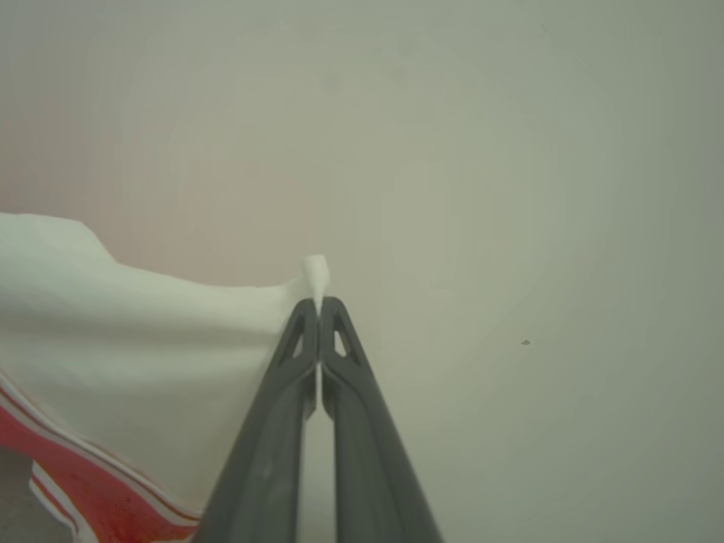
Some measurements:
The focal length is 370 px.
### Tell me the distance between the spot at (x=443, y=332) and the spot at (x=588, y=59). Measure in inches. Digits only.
9.5

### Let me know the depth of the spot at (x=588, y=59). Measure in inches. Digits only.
11.7

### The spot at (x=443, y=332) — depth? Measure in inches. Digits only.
13.5

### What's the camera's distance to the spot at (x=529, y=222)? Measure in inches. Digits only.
12.8

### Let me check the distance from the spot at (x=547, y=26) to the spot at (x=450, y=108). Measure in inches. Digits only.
3.5

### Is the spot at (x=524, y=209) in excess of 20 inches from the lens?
No.

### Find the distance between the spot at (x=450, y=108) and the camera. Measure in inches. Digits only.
12.0

